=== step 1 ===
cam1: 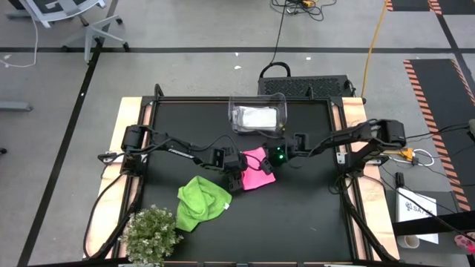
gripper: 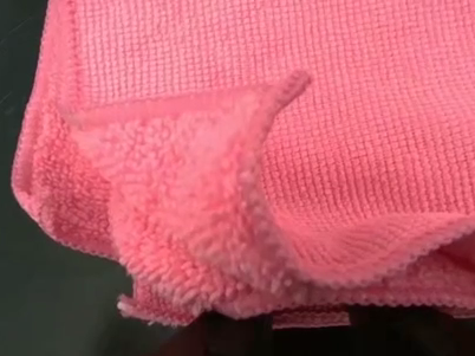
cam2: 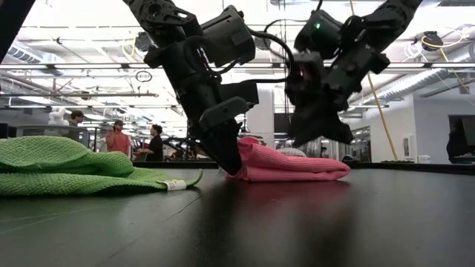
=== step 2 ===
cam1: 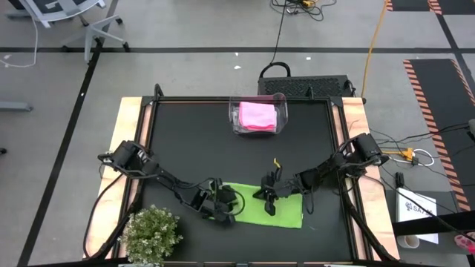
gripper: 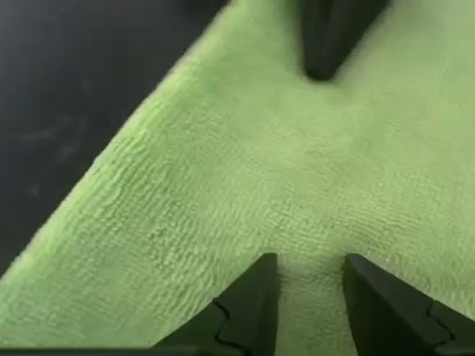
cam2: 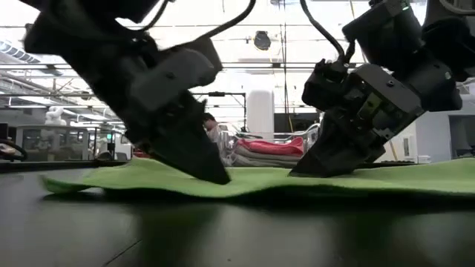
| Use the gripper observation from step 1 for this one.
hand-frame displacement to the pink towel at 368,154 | right: 1.5 centimeters, up: 3.6 centimeters, forward: 0.7 centimeters |
